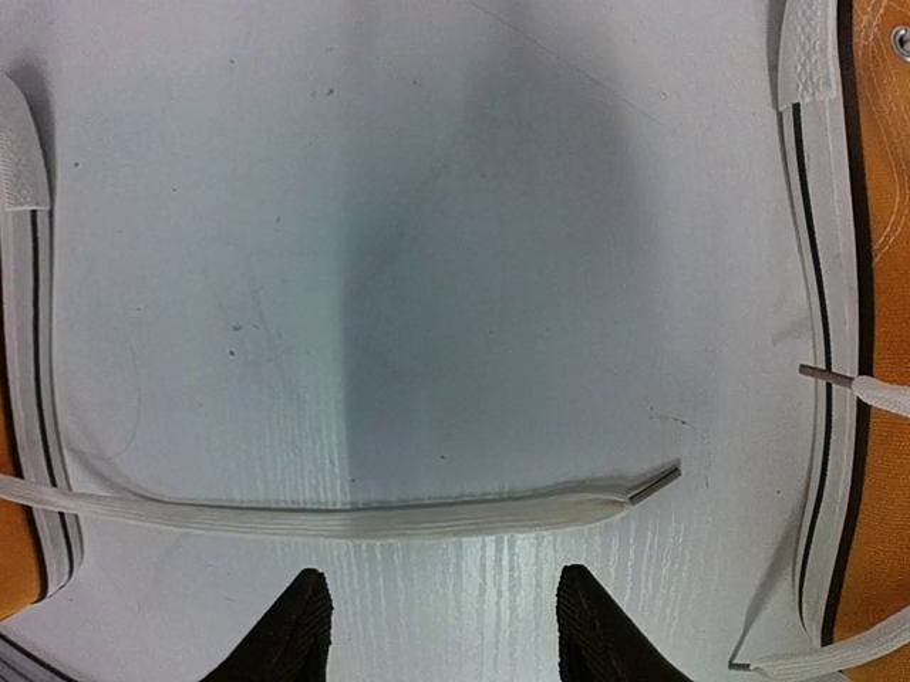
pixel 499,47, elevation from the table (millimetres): 0
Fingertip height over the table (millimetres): 46
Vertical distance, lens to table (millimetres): 132
